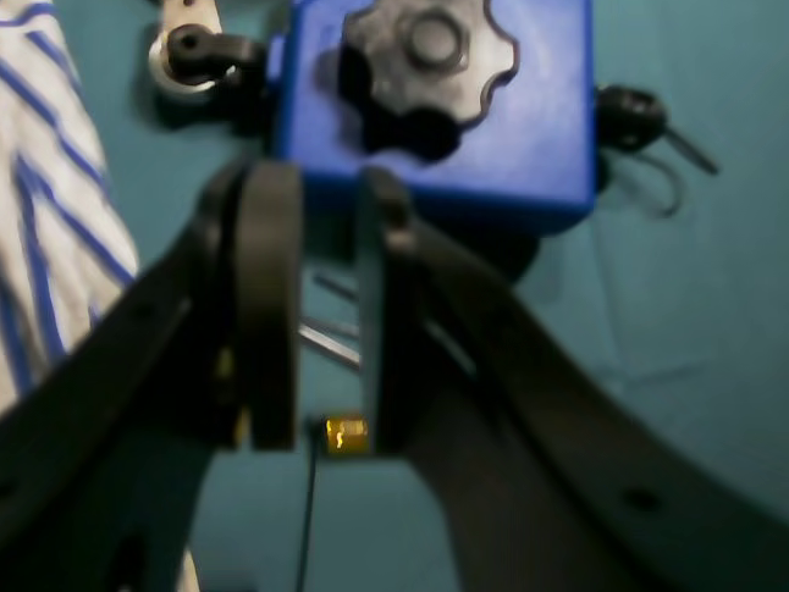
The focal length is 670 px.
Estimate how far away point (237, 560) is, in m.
0.241
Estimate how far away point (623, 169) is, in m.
0.308
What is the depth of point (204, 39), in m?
0.251
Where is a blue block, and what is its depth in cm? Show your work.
Position in the image: (512, 182)
Endpoints: (274, 72), (592, 109)
Span in pixels = √((592 − 274)² + (109 − 72)²) = 320 px
True span ≈ 12.3 cm
Depth = focal length × true span ÷ span in pixels = 670 × 12.3 ÷ 320 = 25.8 cm
